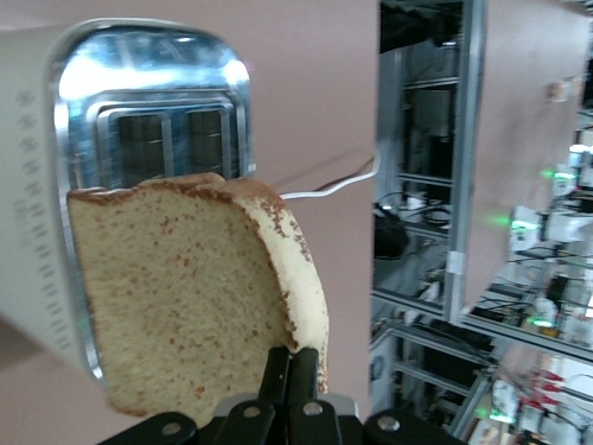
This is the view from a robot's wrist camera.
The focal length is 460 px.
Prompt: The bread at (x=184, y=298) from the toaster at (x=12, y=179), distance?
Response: 7.4 inches

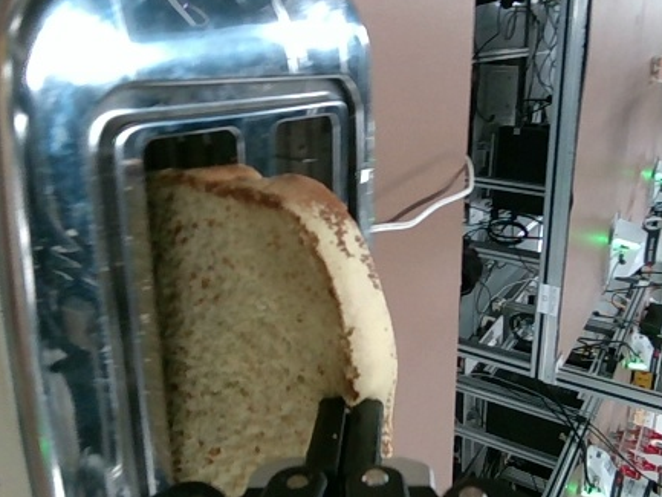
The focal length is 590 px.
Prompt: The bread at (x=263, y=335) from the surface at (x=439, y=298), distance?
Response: 25.5 inches

